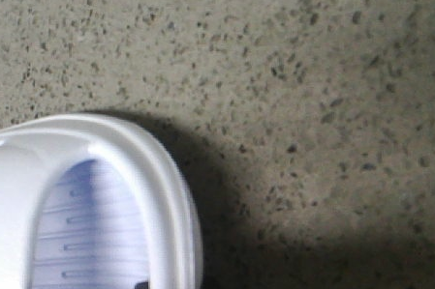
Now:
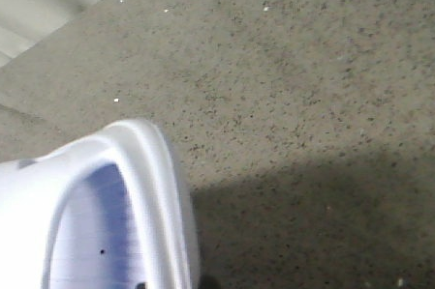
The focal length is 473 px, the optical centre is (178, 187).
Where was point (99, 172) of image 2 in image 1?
moved
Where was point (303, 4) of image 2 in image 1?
out of view
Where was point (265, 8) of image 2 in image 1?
out of view
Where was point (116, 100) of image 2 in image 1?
out of view
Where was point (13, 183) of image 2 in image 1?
moved
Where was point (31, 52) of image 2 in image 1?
out of view
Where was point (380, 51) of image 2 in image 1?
out of view
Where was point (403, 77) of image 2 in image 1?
out of view
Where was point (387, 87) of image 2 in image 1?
out of view
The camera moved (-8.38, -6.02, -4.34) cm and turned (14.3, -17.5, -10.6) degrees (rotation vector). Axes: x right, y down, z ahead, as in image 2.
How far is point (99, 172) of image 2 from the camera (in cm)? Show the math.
Match in image 1: it moved, so can't triangulate
Estimated depth ≈ 14.8 cm
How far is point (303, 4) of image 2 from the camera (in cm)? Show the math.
Match in image 1: out of view, so can't triangulate
Estimated depth ≈ 34.4 cm
